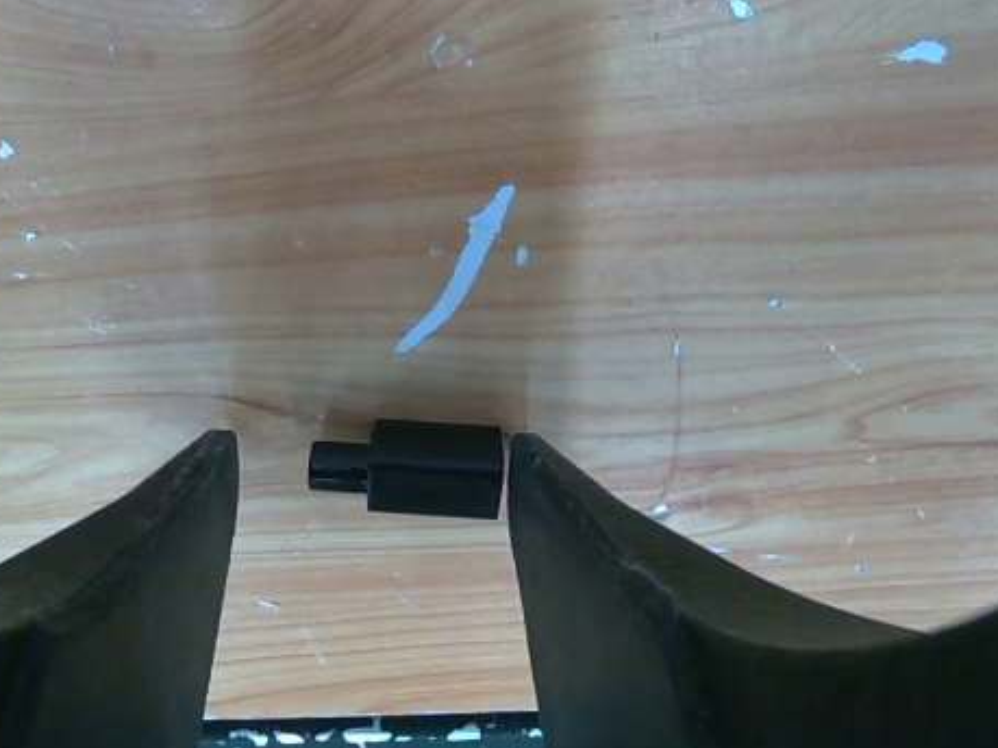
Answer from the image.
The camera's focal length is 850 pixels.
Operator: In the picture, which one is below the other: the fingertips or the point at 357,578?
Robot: The point at 357,578.
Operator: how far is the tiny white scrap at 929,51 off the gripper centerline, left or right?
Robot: Right 8.2 cm.
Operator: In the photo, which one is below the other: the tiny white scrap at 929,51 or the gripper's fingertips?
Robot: The gripper's fingertips.
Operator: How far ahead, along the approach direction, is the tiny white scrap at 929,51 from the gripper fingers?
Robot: 2.3 cm.
